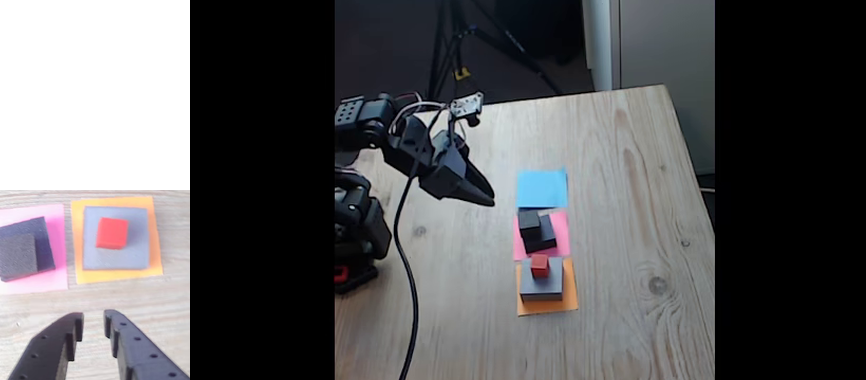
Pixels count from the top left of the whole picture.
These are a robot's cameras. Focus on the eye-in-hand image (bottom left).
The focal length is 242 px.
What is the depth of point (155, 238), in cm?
31.5
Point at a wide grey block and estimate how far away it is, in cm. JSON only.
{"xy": [140, 254], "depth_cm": 29.6}
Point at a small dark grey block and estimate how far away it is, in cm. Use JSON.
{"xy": [17, 256], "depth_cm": 26.7}
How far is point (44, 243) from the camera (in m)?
0.285
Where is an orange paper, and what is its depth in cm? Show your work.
Location: (155, 270)
Edge pixels: (111, 198), (120, 279)
Apparent size = sqrt((120 - 111)^2 + (279 - 198)^2) = 81 px
True size ≈ 11.0 cm
Depth = focal length * true size / apparent size = 242 * 11.0 / 81 = 32.9 cm
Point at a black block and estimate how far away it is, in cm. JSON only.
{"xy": [47, 249], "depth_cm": 28.4}
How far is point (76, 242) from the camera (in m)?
0.308
